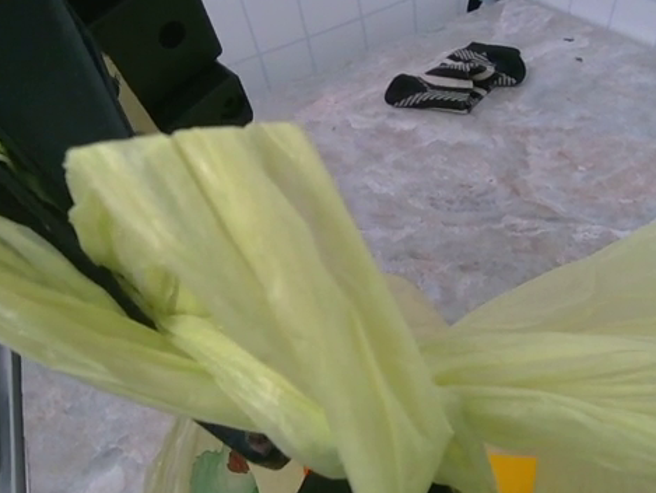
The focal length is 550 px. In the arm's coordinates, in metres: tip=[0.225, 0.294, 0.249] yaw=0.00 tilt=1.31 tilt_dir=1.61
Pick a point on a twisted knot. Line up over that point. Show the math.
Twisted knot: at (329, 371)
Spot straight below the gripper: (373, 418)
Gap right in the picture ≈ -0.001 m
Gap up in the picture ≈ -0.008 m (measured in the arm's xy plane; from this camera angle, the point appears above the landing spot)
Picture right, in the arm's axes = (cos(yaw), sin(yaw)) = (cos(0.00), sin(0.00)) = (1.000, 0.000)
Picture up, in the arm's axes = (-sin(yaw), cos(yaw)) = (0.000, 1.000)
Move = gap right × picture right + gap up × picture up = -0.001 × (1.000, 0.000) + (-0.008) × (0.000, 1.000) = (-0.001, -0.008) m
Target = tip + move = (0.225, 0.294) + (-0.001, -0.008) = (0.224, 0.286) m
Distance to move = √((-0.001)² + (-0.008)²) = 0.008 m
Lined up to begin with (within 0.02 m)? 0.008 < 0.02, so yes
